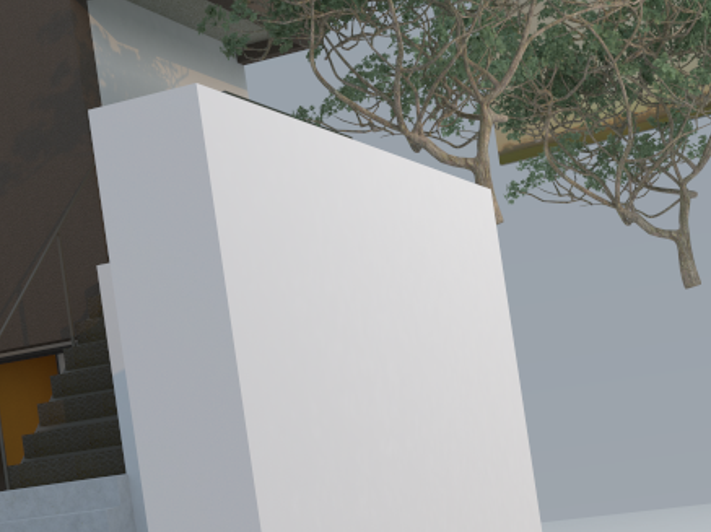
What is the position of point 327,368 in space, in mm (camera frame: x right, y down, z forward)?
(-122, 453, 6315)

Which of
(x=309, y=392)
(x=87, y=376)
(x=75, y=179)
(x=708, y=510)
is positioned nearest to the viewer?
(x=309, y=392)

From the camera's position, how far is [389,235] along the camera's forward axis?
7.42 metres

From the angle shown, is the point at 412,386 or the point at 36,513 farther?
the point at 36,513

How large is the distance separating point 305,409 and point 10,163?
7.89 meters

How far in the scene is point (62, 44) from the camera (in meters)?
13.0

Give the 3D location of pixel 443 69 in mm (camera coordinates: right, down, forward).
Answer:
(722, -1610, 12019)

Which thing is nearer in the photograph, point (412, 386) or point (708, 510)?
point (412, 386)

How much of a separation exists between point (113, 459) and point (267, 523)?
5.19 m

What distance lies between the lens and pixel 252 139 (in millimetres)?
5994

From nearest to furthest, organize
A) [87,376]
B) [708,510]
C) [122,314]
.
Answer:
1. [122,314]
2. [87,376]
3. [708,510]

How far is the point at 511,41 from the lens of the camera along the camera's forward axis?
16.2 meters

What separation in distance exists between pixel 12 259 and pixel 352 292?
708 cm

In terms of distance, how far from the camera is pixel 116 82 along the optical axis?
44.4 ft

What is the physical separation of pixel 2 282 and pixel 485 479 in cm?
638

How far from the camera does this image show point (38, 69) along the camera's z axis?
13.1m

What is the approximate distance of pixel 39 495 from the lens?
33.6 ft

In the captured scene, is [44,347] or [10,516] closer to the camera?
[10,516]

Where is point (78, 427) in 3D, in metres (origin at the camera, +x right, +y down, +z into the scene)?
(-2.10, 1.22, 10.82)

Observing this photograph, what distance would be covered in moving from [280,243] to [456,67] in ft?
24.0

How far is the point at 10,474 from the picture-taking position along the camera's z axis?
35.2 ft

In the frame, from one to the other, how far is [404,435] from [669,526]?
29.9 ft

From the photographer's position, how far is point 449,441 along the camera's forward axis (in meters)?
7.76
